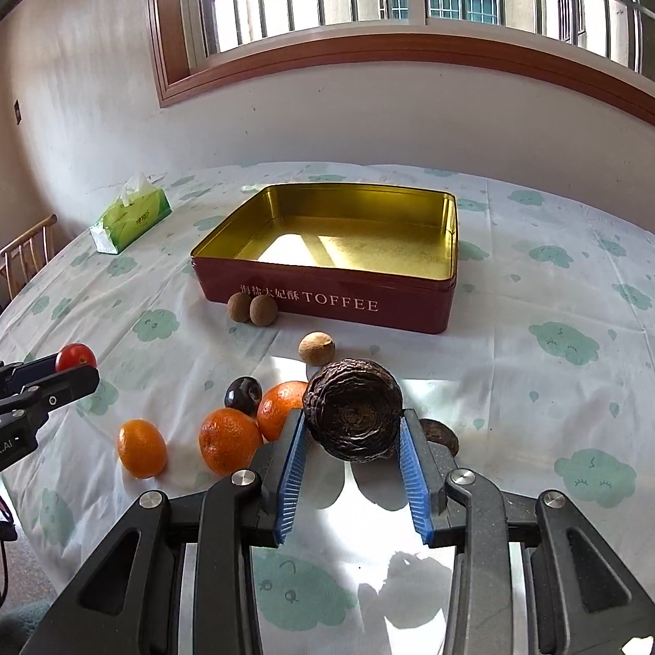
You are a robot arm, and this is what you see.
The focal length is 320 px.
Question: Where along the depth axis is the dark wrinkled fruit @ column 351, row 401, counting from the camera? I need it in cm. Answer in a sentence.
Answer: The dark wrinkled fruit @ column 351, row 401 appears at a camera distance of 11.0 centimetres.

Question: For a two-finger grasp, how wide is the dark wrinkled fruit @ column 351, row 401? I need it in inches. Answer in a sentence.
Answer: The width of the dark wrinkled fruit @ column 351, row 401 is 1.4 inches.

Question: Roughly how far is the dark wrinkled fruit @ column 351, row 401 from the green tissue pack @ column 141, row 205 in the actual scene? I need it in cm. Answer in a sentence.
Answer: The straight-line distance between the dark wrinkled fruit @ column 351, row 401 and the green tissue pack @ column 141, row 205 is 52.6 centimetres.

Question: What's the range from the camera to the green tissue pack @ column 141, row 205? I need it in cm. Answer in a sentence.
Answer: From where the picture was taken, the green tissue pack @ column 141, row 205 is about 41.2 centimetres away.

